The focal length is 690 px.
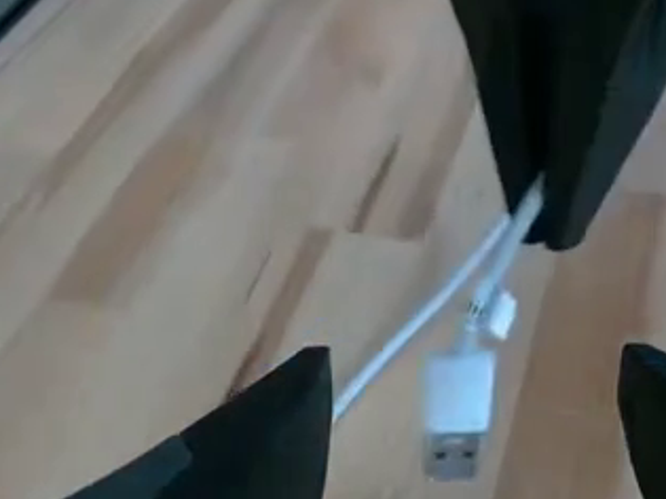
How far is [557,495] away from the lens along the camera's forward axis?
0.168 metres

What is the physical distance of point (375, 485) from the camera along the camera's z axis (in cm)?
18.4

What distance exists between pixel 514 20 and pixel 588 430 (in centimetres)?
10.8

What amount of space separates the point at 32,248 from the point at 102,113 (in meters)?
0.077

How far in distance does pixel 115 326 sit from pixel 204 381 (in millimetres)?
44

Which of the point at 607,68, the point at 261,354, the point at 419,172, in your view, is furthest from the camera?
the point at 419,172

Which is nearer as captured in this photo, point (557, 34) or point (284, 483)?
point (284, 483)

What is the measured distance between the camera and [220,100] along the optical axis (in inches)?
12.20

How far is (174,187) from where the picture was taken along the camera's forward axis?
0.282m

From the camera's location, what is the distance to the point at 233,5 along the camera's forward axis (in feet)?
1.175

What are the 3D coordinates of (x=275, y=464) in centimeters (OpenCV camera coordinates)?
(-0.6, 2.3, 7.5)

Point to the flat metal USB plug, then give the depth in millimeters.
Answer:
(455, 447), 144 millimeters

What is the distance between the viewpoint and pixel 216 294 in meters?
0.241

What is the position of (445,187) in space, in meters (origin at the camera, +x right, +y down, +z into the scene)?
(0.041, -0.022, 0.244)

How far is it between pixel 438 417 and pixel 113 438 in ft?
0.384

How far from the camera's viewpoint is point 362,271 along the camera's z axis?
0.230m

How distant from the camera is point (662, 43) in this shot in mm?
128

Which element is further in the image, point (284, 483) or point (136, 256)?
point (136, 256)
